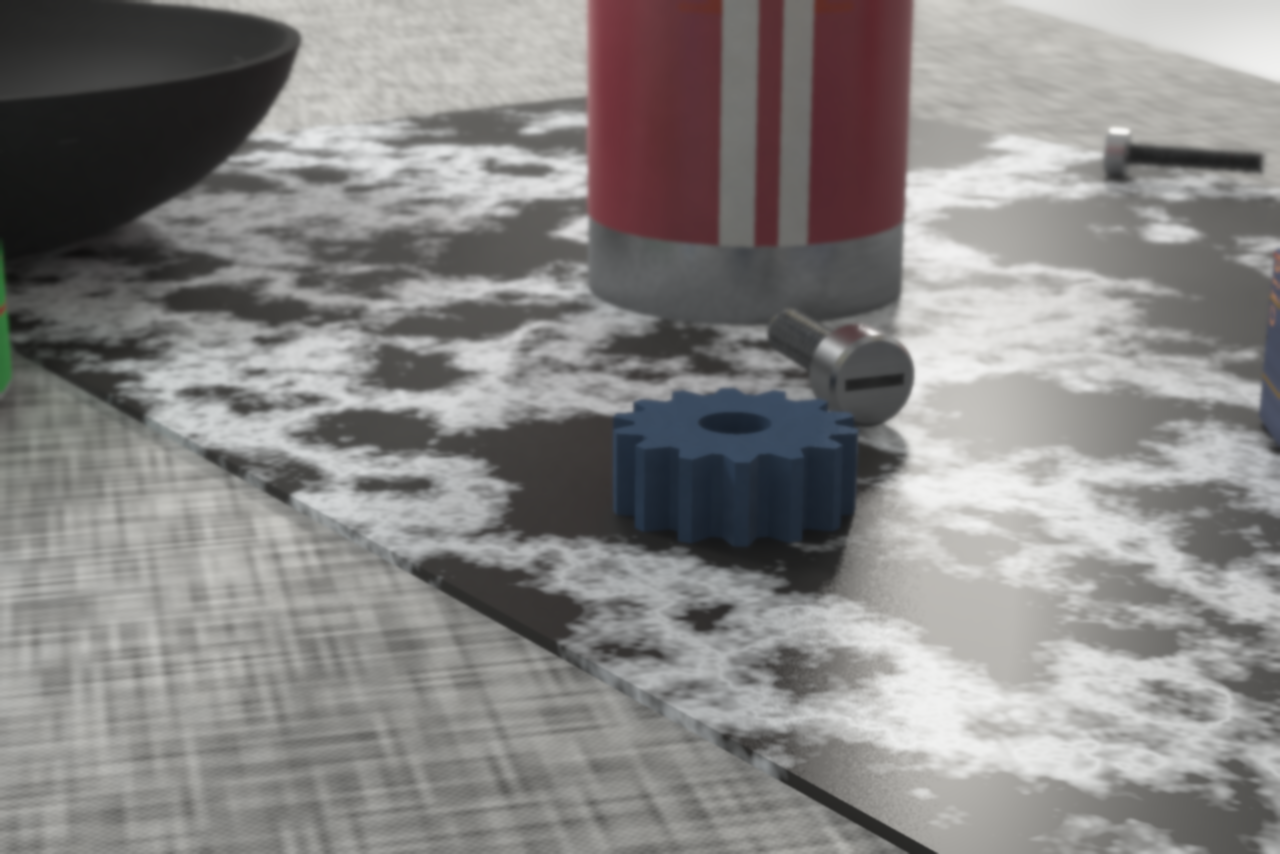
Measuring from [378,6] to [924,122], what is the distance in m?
0.33

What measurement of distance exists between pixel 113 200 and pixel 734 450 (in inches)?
7.35

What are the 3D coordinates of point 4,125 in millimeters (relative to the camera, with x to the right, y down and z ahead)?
(-116, -55, 403)

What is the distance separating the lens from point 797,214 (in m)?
0.40

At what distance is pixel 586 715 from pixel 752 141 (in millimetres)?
170

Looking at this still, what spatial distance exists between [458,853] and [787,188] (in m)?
0.20

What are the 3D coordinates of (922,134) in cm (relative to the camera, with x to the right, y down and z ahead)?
(7.7, -7.9, 59.7)

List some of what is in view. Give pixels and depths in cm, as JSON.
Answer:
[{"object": "bolt", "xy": [847, 365], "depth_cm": 34.4}]

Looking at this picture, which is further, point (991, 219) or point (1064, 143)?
point (1064, 143)

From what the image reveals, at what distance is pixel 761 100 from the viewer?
394 mm

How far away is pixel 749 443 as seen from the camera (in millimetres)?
302

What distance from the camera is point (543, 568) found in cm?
29.1

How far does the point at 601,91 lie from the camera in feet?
1.35

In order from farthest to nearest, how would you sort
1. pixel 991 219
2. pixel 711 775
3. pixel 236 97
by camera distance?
1. pixel 991 219
2. pixel 236 97
3. pixel 711 775

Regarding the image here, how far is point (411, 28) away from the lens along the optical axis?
811 millimetres

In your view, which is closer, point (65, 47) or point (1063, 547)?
point (1063, 547)

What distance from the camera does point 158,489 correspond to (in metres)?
0.33

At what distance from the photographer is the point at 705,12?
391 millimetres
